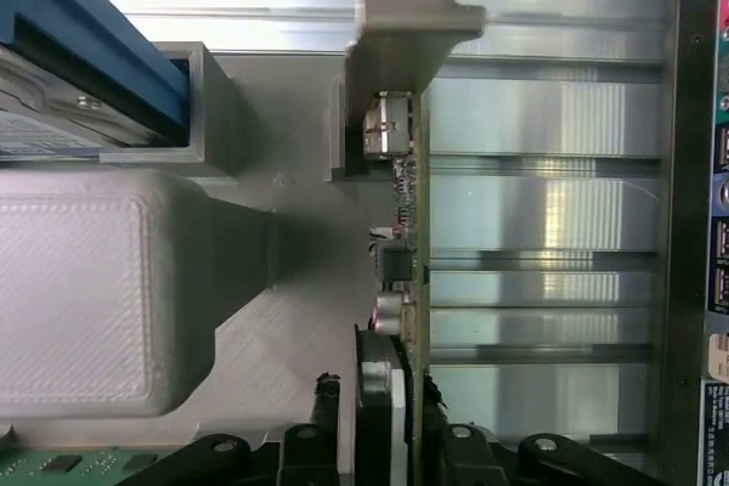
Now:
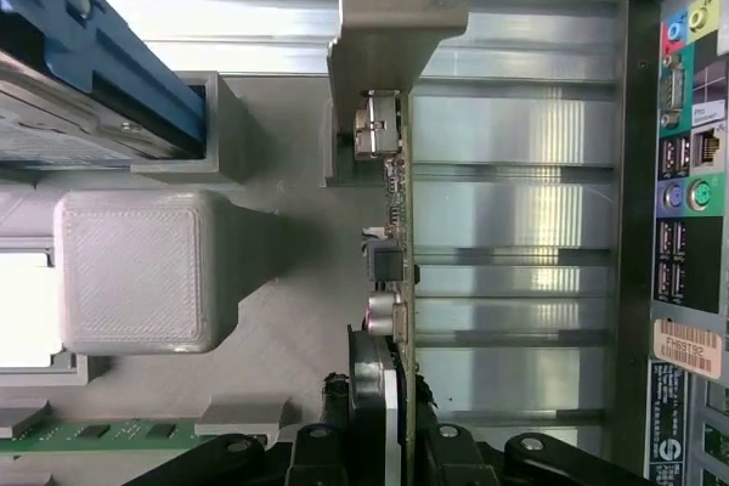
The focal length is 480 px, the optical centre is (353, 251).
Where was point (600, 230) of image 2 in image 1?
[644, 230]
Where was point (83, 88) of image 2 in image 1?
[0, 36]
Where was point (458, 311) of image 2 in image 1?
[481, 323]
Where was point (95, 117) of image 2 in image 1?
[37, 87]
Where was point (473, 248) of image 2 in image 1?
[497, 251]
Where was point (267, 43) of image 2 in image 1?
[264, 17]
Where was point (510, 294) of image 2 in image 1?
[539, 304]
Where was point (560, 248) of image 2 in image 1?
[596, 251]
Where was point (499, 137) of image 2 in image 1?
[527, 126]
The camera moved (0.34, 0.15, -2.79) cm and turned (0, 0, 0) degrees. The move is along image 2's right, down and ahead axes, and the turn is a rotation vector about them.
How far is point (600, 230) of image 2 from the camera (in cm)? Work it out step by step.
Match in image 1: (644, 230)
Lens distortion: small
Without the rotation = (644, 230) rotated by (0, 0, 0) degrees = (644, 230)
Parallax in x = 644 - 600 = 44 px
Pixels from centre = 644 - 353 = 291 px
Depth = (focal length · move right - pixels from centre · move ahead) / parallax = (480 · 0.34 - 291 · (-2.79)) / 44 = (163.2 - (-811.89)) / 44 = 975.09 / 44 = 22.2 cm
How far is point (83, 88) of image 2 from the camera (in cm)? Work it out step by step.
Match in image 1: (0, 36)
Lens distortion: small
Without the rotation = (0, 36) rotated by (0, 0, 0) degrees = (0, 36)
Parallax in x = 0 - 83 = -83 px
Pixels from centre = 0 - 353 = -353 px
Depth = (focal length · move right - pixels from centre · move ahead) / parallax = (480 · 0.34 - (-353) · (-2.79)) / (-83) = (163.2 - 984.87) / (-83) = -821.67 / (-83) = 9.9 cm
